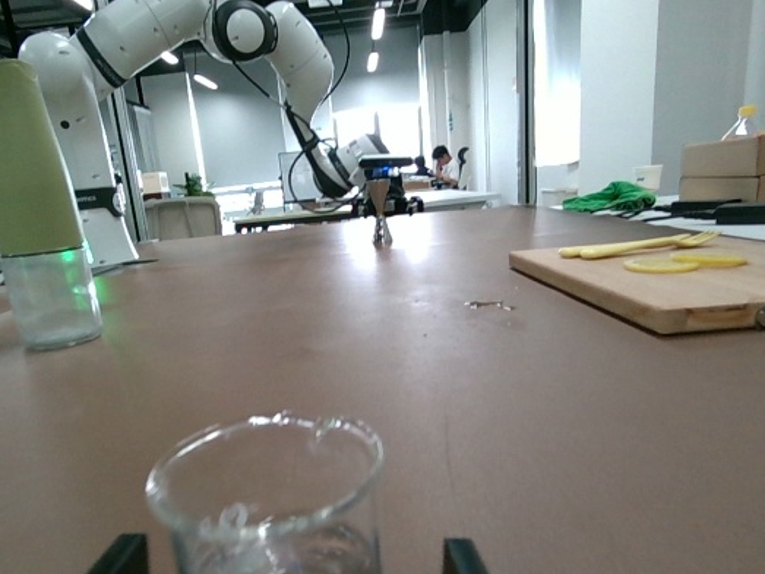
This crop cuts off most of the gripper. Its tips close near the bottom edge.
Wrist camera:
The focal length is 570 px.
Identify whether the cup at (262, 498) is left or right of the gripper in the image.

Left.

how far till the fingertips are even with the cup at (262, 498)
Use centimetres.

4.5 centimetres.

